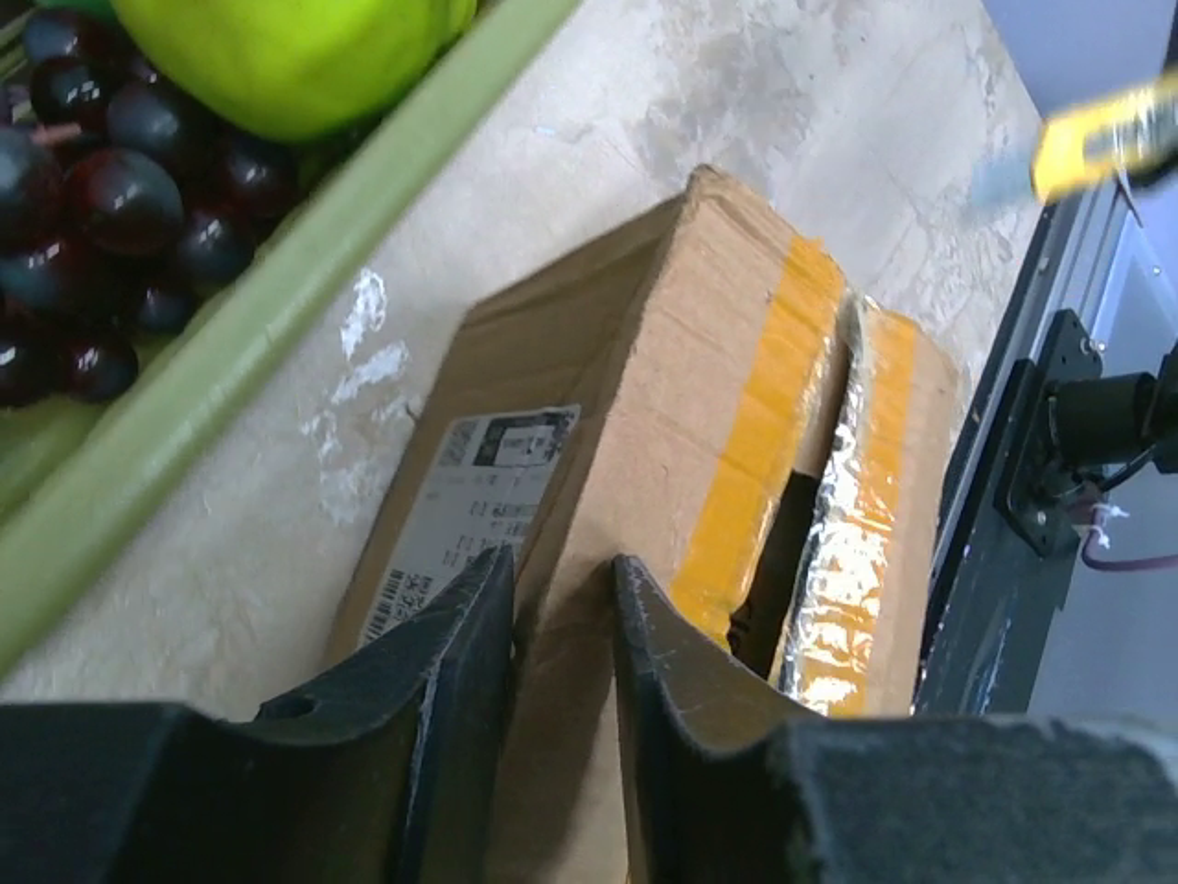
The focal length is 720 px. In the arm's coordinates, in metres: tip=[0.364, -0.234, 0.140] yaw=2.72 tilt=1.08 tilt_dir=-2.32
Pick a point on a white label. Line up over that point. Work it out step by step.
White label: at (481, 496)
Going straight down, the gripper lands at: (561, 566)
Gap right in the picture ≈ 0.001 m
Gap up in the picture ≈ 0.017 m
Picture right, in the arm's axes = (cos(yaw), sin(yaw)) = (cos(2.72), sin(2.72)) = (-0.912, 0.409)
Picture up, in the arm's axes = (-sin(yaw), cos(yaw)) = (-0.409, -0.912)
Move = gap right × picture right + gap up × picture up = 0.001 × (-0.912, 0.409) + 0.017 × (-0.409, -0.912) = (-0.008, -0.015) m
Goal = tip + move = (0.364, -0.234) + (-0.008, -0.015) = (0.356, -0.249) m
Distance to move = √((-0.008)² + (-0.015)²) = 0.017 m
Lined up before moving (within 0.02 m)? 0.017 < 0.02, so yes
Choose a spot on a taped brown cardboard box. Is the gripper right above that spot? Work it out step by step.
Taped brown cardboard box: at (632, 404)
Going straight down, the gripper lands at: (561, 566)
Gap right in the picture ≈ 0.012 m
Gap up in the picture ≈ 0.034 m
Picture right, in the arm's axes = (cos(yaw), sin(yaw)) = (cos(2.72), sin(2.72)) = (-0.912, 0.409)
Picture up, in the arm's axes = (-sin(yaw), cos(yaw)) = (-0.409, -0.912)
Move = gap right × picture right + gap up × picture up = 0.012 × (-0.912, 0.409) + 0.034 × (-0.409, -0.912) = (-0.025, -0.026) m
Goal = tip + move = (0.364, -0.234) + (-0.025, -0.026) = (0.339, -0.260) m
Distance to move = √((-0.025)² + (-0.026)²) = 0.036 m
Lined up (within 0.02 m)? 0.036 ≥ 0.02, so no
